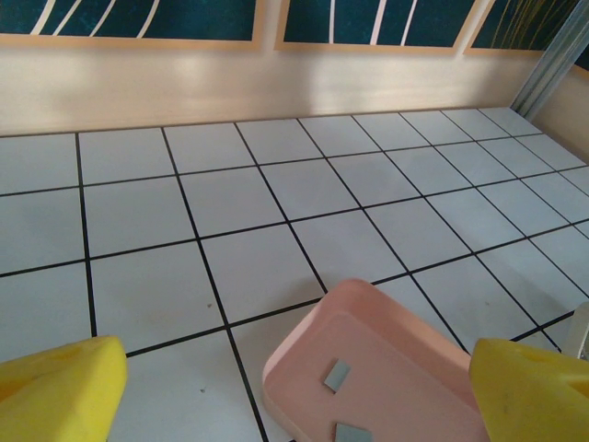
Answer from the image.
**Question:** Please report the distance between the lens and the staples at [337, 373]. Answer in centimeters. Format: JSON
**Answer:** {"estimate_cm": 29.4}

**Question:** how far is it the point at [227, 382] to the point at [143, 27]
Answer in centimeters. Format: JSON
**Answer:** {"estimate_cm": 37.3}

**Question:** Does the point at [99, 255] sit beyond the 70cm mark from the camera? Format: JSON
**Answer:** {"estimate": false}

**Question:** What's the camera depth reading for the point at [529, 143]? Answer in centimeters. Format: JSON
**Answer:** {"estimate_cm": 66.0}

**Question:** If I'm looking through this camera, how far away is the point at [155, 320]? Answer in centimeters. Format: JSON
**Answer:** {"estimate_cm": 30.0}

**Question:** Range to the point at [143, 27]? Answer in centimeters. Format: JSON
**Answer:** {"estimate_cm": 39.4}

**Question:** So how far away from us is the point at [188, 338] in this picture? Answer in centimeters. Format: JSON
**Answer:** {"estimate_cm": 29.6}

